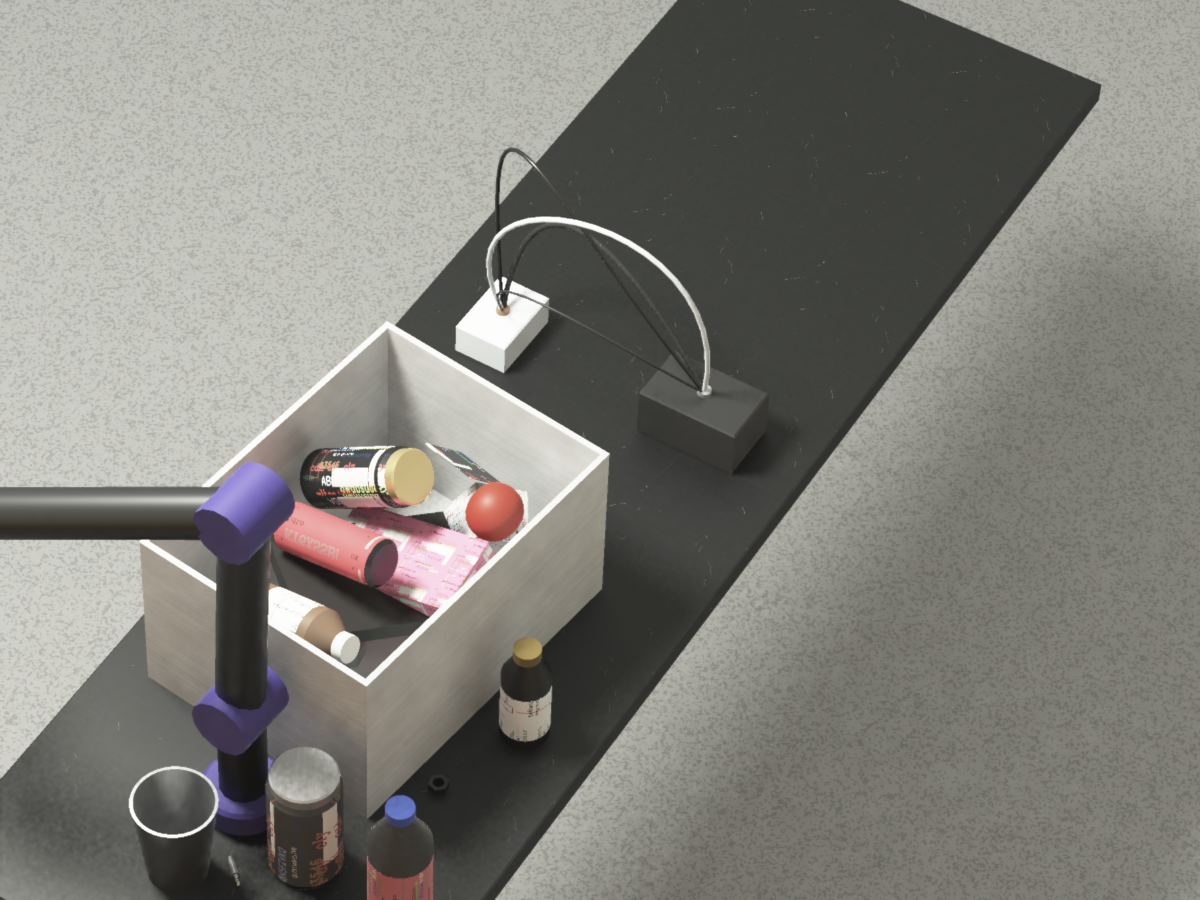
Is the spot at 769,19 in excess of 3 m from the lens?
yes
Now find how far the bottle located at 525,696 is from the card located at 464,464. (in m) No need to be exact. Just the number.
0.3
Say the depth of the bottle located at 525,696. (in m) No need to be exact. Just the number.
4.6
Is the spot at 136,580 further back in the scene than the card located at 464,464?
yes
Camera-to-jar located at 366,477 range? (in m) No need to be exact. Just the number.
4.7
